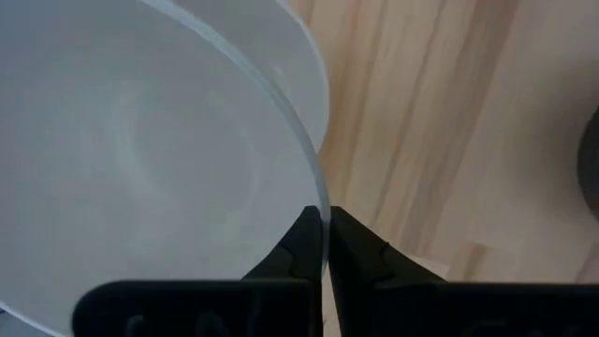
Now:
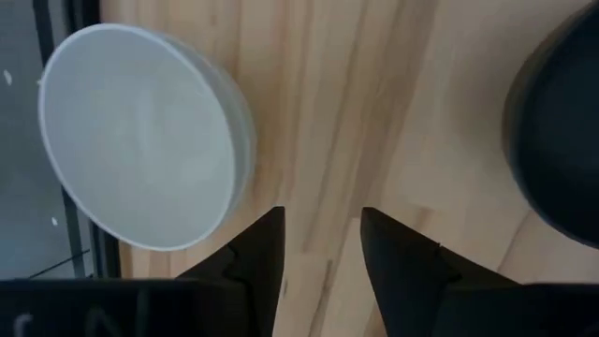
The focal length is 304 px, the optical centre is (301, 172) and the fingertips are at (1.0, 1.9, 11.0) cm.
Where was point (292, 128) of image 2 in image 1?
[347, 158]
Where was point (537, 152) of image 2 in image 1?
out of view
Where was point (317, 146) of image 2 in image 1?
[371, 178]
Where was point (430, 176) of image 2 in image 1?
[490, 212]
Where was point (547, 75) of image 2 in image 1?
out of view
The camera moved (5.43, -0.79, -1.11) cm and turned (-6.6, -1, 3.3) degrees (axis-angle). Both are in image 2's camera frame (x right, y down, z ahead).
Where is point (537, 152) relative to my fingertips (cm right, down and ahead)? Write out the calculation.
Match in image 1: out of view, so can't triangulate
Depth ≈ 21.4 cm
Right of the camera ≈ 16.9 cm
Down from the camera ≈ -1.4 cm
From the fingertips = (right, down, depth) - fingertips = (16.9, -1.4, 21.4) - (1.0, 1.9, 11.0) = (15.9, -3.3, 10.4) cm
Between the fingers? no
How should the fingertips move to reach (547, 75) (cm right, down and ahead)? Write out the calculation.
Match in image 1: out of view, so can't triangulate
Depth ≈ 20.0 cm
Right of the camera ≈ 16.4 cm
Down from the camera ≈ -6.5 cm
From the fingertips = (right, down, depth) - fingertips = (16.4, -6.5, 20.0) - (1.0, 1.9, 11.0) = (15.4, -8.4, 9.0) cm
Between the fingers? no
